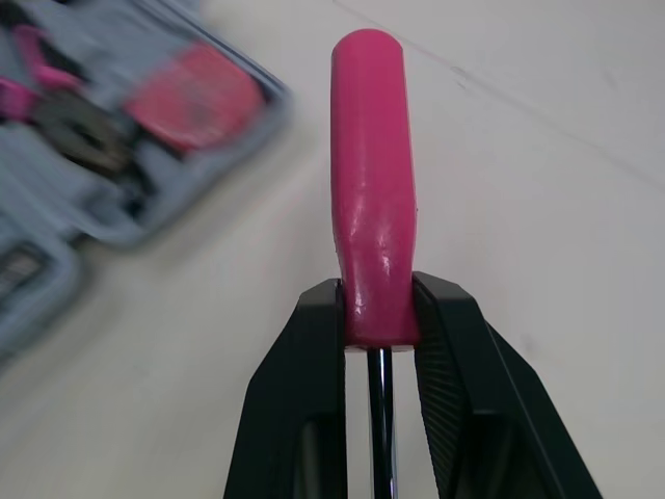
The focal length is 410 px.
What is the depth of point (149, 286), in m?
0.174
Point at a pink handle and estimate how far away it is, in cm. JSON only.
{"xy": [370, 142], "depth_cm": 10.2}
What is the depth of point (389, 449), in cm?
8.7
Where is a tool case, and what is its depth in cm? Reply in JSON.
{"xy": [54, 202], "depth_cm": 17.9}
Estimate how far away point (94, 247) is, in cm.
17.9
